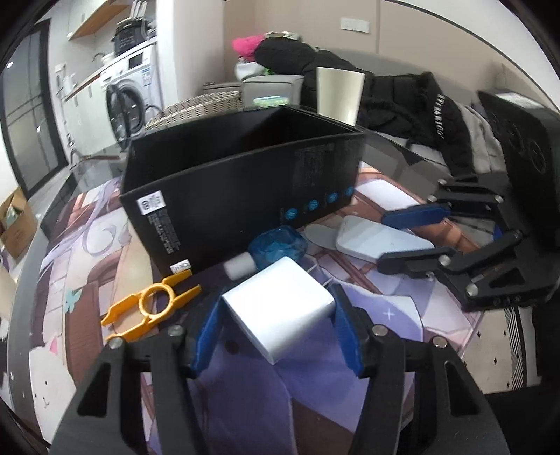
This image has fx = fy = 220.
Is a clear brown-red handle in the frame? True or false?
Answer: false
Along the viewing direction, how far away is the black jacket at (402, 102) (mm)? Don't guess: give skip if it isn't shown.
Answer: about 637 mm
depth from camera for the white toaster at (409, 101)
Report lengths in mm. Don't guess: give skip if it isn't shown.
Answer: skip
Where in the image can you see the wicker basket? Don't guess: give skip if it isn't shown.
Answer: (196, 108)
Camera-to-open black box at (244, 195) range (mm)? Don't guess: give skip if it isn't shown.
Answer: about 124 mm
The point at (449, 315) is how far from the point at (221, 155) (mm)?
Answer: about 254 mm
